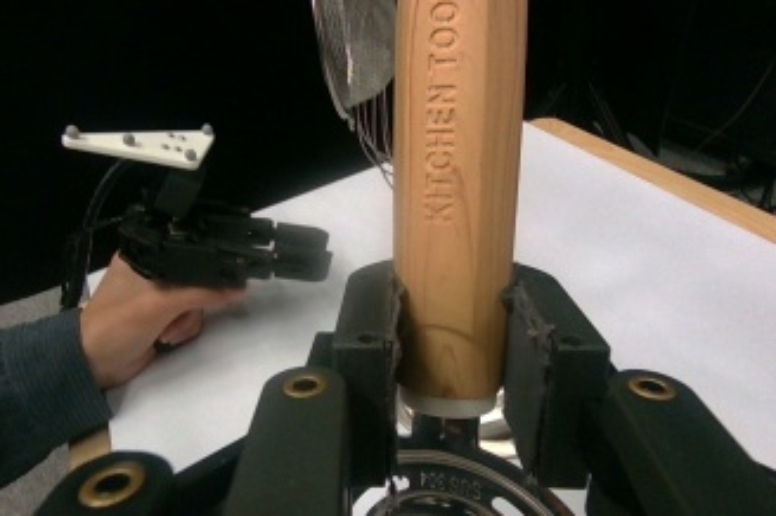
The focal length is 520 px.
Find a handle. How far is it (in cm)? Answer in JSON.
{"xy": [457, 200], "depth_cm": 9.2}
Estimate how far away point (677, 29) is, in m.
1.208
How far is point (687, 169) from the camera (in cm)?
155.3
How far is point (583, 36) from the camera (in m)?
1.336
